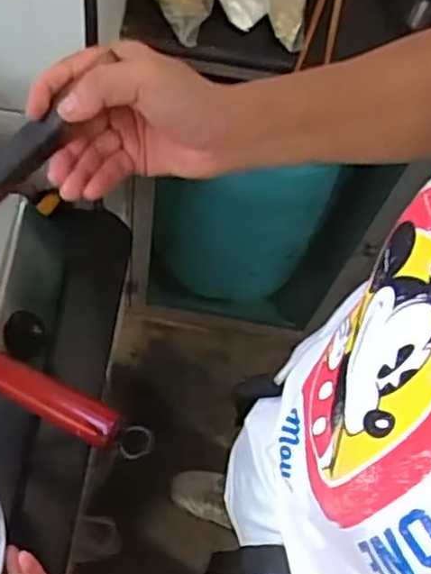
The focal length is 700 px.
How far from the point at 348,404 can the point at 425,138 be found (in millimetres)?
219

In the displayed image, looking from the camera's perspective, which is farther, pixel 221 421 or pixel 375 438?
pixel 221 421

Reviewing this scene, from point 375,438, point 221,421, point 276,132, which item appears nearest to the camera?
point 375,438

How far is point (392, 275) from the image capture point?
345mm

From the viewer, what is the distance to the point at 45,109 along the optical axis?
44.5 cm

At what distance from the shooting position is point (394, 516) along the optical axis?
0.283 meters

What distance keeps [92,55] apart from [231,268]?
2.902ft

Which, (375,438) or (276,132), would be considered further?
(276,132)

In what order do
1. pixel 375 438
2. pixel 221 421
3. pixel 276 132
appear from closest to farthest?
pixel 375 438 → pixel 276 132 → pixel 221 421

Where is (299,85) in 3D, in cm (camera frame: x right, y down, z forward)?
(5.0, -12.1, 47.1)

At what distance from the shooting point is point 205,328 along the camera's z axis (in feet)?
5.009

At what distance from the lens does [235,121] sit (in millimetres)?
445

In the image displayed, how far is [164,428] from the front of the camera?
142.2 centimetres

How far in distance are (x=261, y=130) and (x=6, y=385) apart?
0.850ft

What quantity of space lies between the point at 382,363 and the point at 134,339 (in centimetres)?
114.0

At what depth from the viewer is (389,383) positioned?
316mm

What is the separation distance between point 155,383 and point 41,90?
104.8 centimetres

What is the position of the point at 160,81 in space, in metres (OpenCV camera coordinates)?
(-0.033, -0.116, 0.430)

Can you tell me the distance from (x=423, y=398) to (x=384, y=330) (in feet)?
0.154

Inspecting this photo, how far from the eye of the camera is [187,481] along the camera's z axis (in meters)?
1.337

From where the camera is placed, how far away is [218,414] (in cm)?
147.3

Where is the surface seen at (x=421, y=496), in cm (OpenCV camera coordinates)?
(8.1, 8.2, 27.6)

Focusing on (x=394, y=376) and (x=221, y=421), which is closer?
(x=394, y=376)
